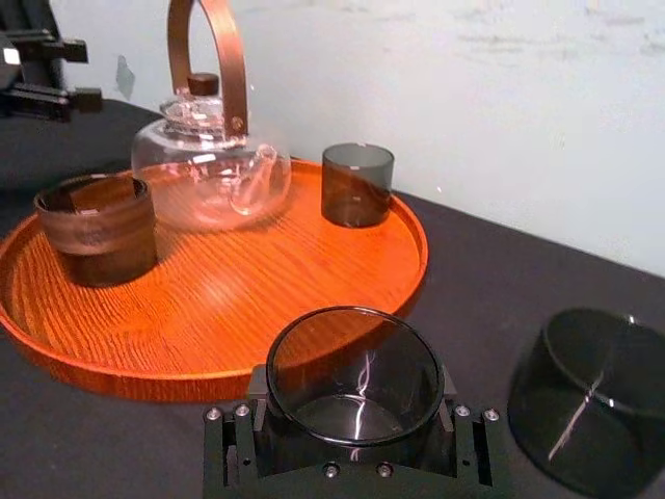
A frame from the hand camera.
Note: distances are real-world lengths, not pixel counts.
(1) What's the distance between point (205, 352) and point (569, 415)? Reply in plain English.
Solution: Estimated: 190 mm.
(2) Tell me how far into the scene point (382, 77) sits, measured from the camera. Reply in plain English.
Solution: It's 438 mm away.
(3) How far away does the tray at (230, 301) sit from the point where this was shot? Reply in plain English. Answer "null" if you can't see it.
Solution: The depth is 283 mm.
